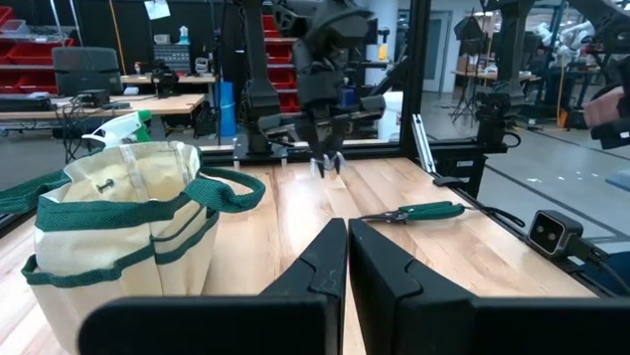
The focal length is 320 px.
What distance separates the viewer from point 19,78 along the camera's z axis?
303.7cm

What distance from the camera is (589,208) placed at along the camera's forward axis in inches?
80.89

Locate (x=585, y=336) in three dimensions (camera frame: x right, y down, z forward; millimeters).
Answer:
(31, 18, 36)

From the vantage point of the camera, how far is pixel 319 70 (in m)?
0.434

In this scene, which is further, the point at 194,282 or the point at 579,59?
the point at 579,59

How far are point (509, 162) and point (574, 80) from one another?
179.6 cm

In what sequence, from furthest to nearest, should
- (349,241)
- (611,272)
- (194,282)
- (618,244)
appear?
(618,244), (611,272), (194,282), (349,241)

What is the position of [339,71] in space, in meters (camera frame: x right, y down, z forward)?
(0.033, -0.145, 0.438)

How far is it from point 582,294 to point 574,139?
4.298 meters

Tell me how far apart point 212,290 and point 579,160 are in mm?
3690

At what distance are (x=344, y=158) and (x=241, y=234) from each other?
1.257ft

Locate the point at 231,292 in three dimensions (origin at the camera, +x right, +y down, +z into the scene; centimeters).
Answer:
(-9.2, 12.7, 35.2)

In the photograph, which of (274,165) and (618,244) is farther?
(618,244)

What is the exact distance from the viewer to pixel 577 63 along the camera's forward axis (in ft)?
11.908

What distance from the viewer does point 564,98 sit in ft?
12.481

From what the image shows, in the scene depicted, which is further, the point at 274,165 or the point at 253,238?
the point at 274,165

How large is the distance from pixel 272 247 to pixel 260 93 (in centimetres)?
36.7

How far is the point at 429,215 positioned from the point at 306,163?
348mm

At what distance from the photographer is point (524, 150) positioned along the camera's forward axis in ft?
10.585

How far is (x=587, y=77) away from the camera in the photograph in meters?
3.675

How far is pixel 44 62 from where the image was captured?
306.5cm

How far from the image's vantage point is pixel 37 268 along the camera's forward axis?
8.49 inches

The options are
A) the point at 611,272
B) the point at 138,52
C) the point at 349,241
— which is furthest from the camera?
the point at 138,52
